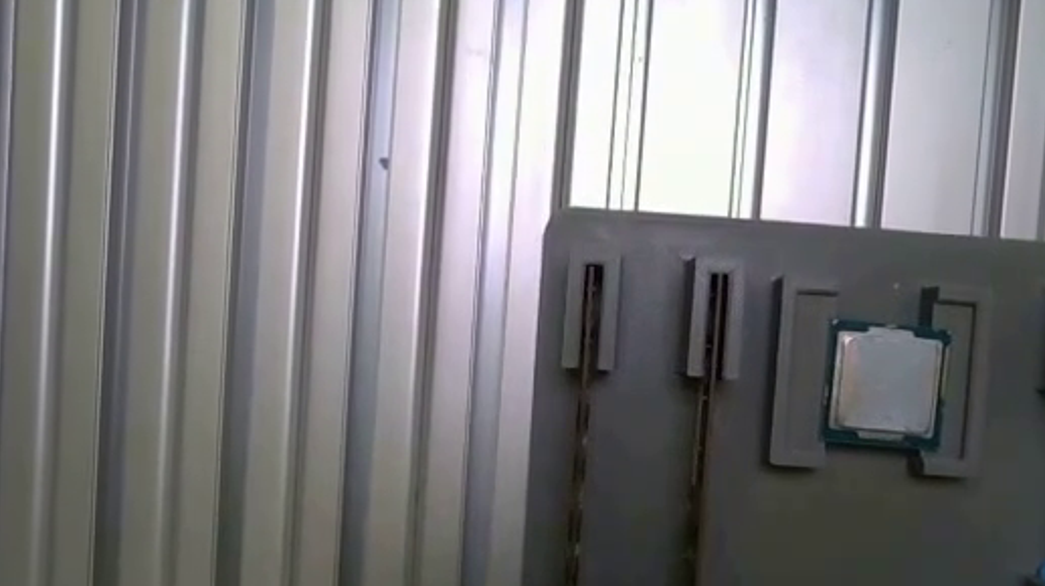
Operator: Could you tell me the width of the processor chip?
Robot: 34 mm.
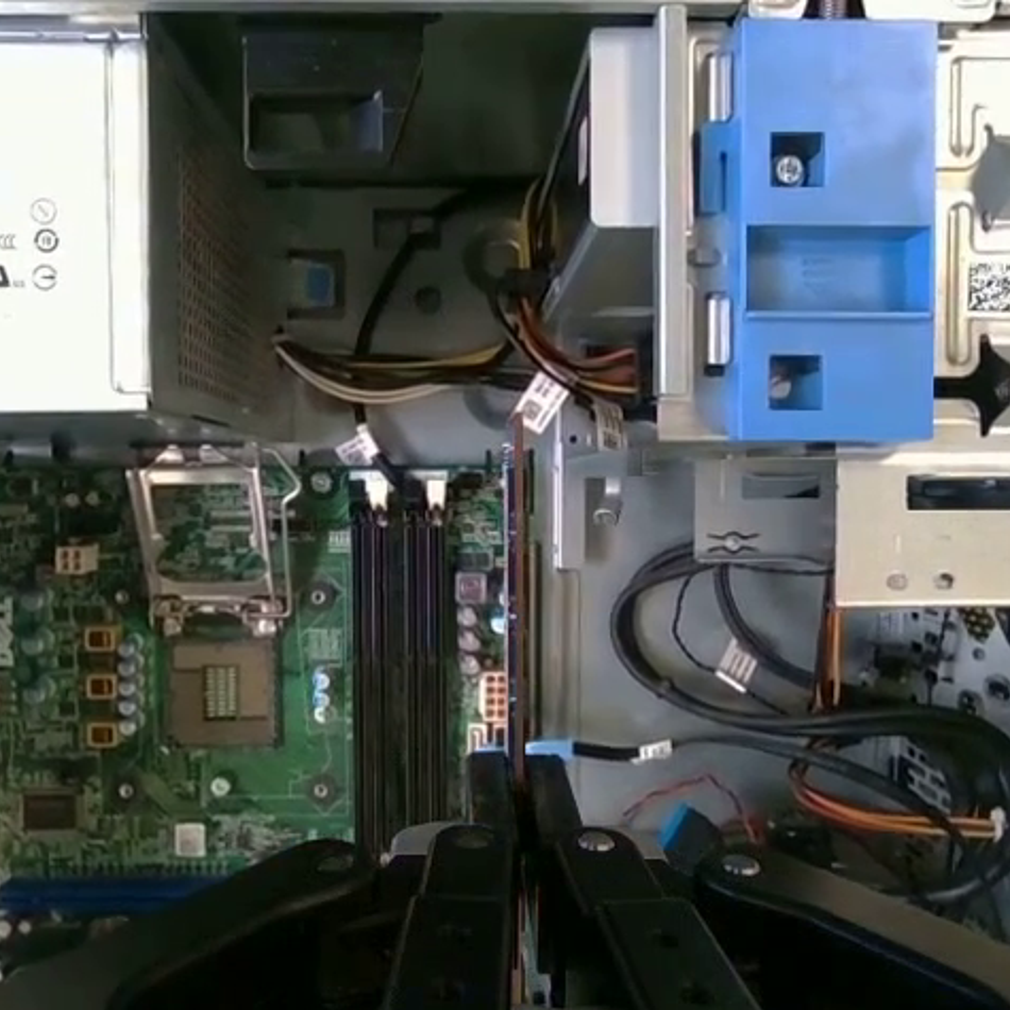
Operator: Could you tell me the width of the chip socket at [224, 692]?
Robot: 40 mm.
